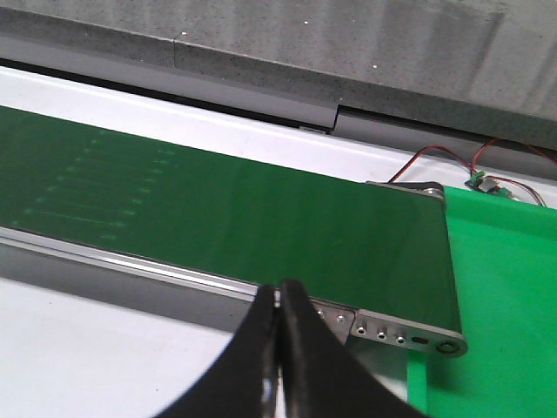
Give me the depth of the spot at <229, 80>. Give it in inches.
21.5 inches
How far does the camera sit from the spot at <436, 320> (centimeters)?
30.4 centimeters
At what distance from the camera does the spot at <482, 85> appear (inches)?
20.8 inches
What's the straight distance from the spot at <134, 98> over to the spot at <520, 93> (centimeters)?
49.8 centimeters
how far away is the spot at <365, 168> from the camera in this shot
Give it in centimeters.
53.4 centimeters
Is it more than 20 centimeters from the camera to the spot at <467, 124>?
yes
